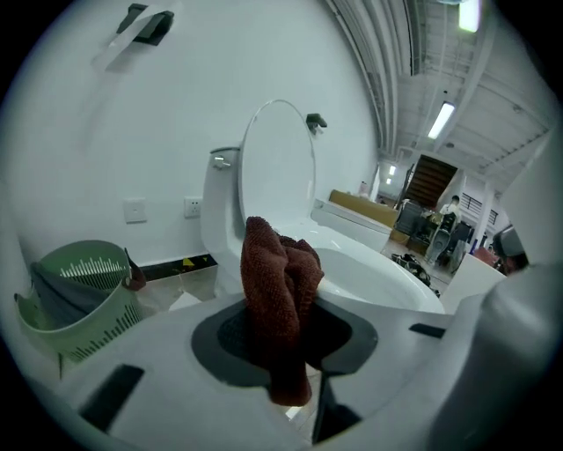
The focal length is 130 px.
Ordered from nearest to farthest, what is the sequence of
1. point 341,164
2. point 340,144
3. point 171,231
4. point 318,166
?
point 171,231
point 318,166
point 340,144
point 341,164

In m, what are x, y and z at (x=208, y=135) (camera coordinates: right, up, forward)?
(-0.316, 0.382, 0.463)

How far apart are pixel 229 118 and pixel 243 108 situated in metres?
0.094

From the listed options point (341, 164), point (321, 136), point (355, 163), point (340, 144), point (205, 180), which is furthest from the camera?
point (355, 163)

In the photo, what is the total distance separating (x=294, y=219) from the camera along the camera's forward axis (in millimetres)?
459

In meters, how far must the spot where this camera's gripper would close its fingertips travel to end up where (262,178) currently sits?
0.284

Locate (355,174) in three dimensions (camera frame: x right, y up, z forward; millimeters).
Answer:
(1391, 922, 2212)

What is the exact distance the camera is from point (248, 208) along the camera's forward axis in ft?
1.007

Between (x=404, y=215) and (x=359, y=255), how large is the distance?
13.659 feet

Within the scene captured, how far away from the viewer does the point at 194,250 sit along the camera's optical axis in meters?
0.615

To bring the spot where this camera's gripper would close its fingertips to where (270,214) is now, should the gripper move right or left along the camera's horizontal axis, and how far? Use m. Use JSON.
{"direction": "left", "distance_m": 0.040}

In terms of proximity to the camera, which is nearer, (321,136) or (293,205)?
(293,205)

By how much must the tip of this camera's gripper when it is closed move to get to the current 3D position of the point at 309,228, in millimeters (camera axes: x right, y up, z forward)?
(83, 38, 322)

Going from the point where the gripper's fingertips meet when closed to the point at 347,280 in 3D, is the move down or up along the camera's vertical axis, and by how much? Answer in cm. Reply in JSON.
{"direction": "down", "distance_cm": 14.0}

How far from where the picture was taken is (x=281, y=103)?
1.059 feet

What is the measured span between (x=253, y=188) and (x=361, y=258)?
1.267 ft

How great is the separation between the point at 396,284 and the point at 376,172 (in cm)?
563.7

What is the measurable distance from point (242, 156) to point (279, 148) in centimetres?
13.9

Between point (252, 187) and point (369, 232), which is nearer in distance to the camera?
point (252, 187)

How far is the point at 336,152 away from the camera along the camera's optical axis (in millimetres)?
1370

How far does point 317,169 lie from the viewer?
1.201m

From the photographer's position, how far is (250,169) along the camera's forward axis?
11.60 inches

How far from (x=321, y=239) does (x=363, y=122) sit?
2.557 m

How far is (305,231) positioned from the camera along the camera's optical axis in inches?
16.14

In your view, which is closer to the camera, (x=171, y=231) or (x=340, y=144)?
(x=171, y=231)

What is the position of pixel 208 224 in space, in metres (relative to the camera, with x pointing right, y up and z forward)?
(-0.213, -0.001, 0.359)

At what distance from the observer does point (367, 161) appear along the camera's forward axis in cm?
258.9
